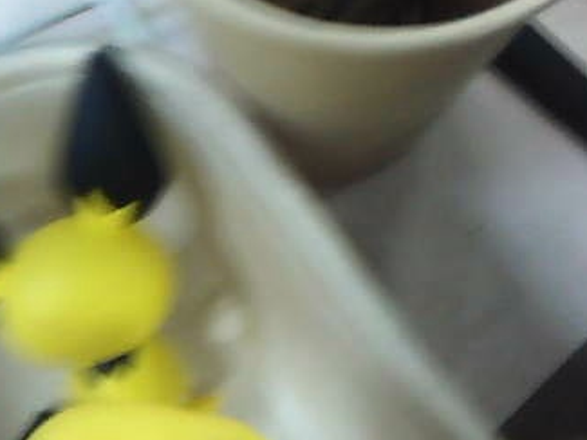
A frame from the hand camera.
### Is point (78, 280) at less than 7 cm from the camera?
nope

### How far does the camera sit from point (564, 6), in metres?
0.202 m

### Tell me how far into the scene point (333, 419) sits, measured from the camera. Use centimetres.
17.0 cm

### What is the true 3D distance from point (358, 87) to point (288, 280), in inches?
1.6 in

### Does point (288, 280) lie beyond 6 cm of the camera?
yep

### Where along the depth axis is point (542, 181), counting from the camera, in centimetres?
19.1 cm

